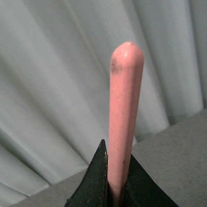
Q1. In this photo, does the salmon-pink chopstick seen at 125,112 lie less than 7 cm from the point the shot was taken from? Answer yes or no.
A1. yes

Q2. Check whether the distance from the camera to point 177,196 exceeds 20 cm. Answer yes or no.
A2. yes

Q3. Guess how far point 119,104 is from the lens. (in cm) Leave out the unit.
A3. 5.8

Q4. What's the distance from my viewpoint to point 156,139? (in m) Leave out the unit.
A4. 0.527

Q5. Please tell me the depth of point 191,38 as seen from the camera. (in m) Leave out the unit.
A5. 0.401

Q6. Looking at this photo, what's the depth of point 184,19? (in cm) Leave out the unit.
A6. 37.8

